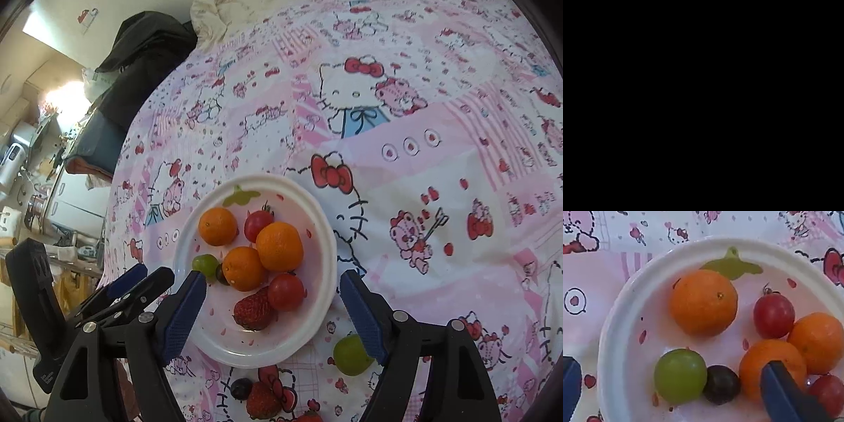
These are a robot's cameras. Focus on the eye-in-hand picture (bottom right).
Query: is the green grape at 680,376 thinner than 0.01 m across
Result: No.
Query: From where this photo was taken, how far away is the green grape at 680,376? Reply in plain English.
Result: The camera is separated from the green grape at 680,376 by 0.168 m.
